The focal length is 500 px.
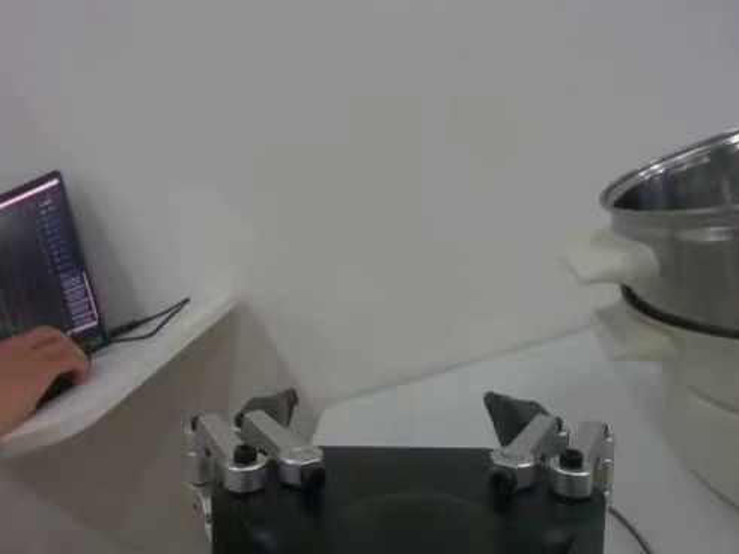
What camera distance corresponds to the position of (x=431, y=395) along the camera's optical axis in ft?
2.021

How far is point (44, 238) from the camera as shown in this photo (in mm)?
704

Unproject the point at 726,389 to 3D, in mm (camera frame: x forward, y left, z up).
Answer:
(274, -201, -63)

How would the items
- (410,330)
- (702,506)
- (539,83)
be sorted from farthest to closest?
(410,330)
(539,83)
(702,506)

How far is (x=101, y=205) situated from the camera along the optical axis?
0.713 metres

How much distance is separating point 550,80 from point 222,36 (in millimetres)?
413

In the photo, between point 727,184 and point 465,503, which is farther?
point 727,184

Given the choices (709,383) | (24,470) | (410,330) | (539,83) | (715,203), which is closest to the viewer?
(709,383)

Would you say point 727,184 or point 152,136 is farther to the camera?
point 152,136

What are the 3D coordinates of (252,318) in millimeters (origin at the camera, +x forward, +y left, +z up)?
(710, 167, -59)

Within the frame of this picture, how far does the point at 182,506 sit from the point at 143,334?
0.346 meters

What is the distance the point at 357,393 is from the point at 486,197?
0.322 metres

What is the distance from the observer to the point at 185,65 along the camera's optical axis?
65.4 centimetres

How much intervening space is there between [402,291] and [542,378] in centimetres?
20.9

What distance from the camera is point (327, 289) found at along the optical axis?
0.682m

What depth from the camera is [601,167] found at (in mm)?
598

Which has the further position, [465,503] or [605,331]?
[605,331]

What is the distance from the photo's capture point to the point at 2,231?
28.37 inches

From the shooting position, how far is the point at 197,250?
0.702m

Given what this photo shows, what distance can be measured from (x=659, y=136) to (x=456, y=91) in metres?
0.246

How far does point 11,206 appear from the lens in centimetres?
71.4

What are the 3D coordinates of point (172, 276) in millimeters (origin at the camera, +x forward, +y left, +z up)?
(717, 284, 1)

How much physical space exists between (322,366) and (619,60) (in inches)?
21.07
